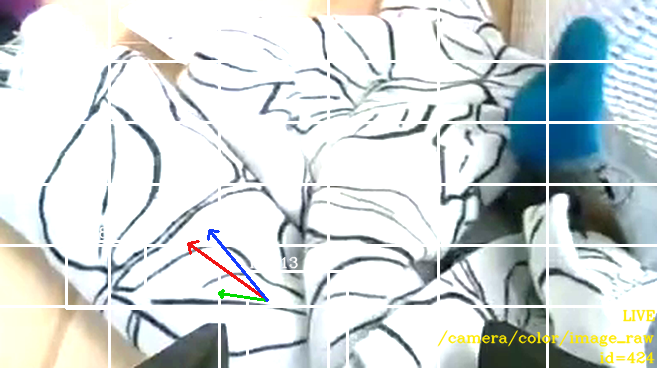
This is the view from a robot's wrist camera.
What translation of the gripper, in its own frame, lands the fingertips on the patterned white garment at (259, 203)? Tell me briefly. 21 mm left, 19 mm up and 40 mm forward in the gripper frame.
